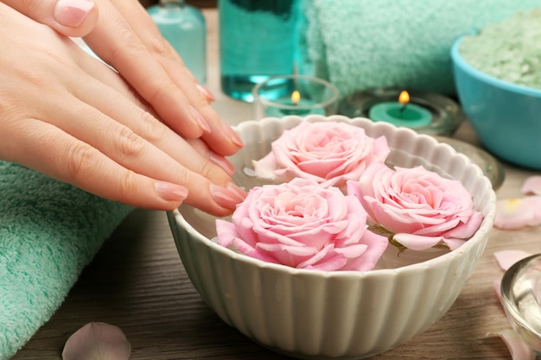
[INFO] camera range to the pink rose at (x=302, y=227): 36 centimetres
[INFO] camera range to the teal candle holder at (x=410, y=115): 62 centimetres
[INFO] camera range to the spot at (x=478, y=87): 57 centimetres
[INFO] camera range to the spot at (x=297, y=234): 36 centimetres
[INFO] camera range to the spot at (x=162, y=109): 45 centimetres
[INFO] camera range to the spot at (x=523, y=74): 56 centimetres
